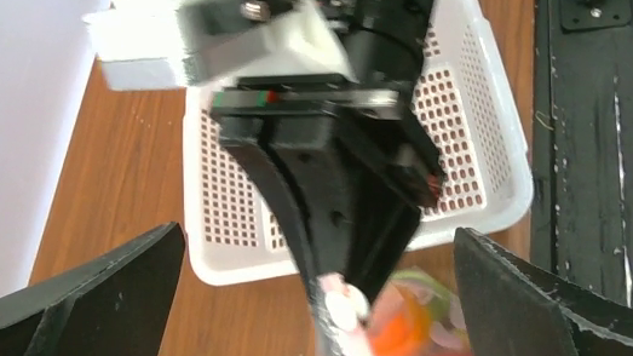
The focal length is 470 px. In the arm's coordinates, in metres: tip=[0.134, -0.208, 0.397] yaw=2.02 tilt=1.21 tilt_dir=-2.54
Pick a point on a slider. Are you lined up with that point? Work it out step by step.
Slider: at (345, 308)
Spot straight below the gripper: (386, 264)
Error right in the picture ~ -0.010 m
Error up in the picture ~ -0.021 m
Picture right, in the arm's axes = (cos(yaw), sin(yaw)) = (cos(2.02), sin(2.02)) = (-0.434, 0.901)
Picture up, in the arm's axes = (-sin(yaw), cos(yaw)) = (-0.901, -0.434)
Move = error right * picture right + error up * picture up = -0.010 * (-0.434, 0.901) + (-0.021) * (-0.901, -0.434) = (0.023, 0.000) m
Goal = tip + move = (0.134, -0.208) + (0.023, 0.000) = (0.157, -0.208) m
Distance to move = sqrt(0.023**2 + 0.000**2) = 0.023 m
Lined up (within 0.02 m)? 0.023 >= 0.02, so no
